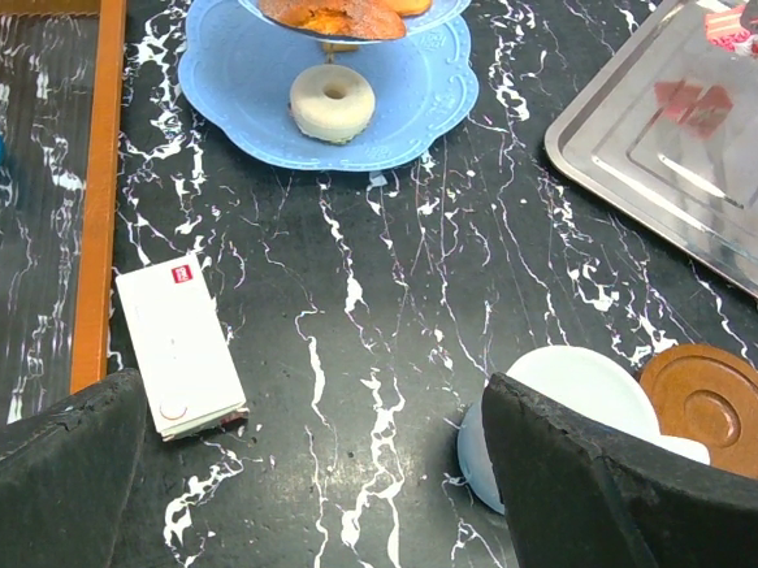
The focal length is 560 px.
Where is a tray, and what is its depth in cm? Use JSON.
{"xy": [723, 142], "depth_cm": 50.1}
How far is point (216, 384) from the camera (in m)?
0.342
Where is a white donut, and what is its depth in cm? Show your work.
Pixel: (329, 91)
Opposite edges: (292, 89), (371, 116)
Span in pixels = √((371 - 292)² + (116 - 89)²) = 83 px
True span ≈ 6.7 cm
Depth = focal length × true span / span in pixels = 560 × 6.7 / 83 = 45.2 cm
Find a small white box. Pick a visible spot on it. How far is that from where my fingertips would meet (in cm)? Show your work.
Where the fingertips would meet: at (312, 384), depth ≈ 14.9 cm
Small white box: at (187, 369), depth ≈ 34.5 cm
Ahead = object depth - fingertip depth = 34.5 - 14.9 = 19.6 cm
Right of the fingertips ≈ -7.9 cm
Down from the fingertips ≈ 1.4 cm
Straight-line distance = √(ahead² + right² + down²) = √(19.6² + (-7.9)² + 1.4²) = 21.2 cm
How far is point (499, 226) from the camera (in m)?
0.448
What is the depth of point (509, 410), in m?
0.130
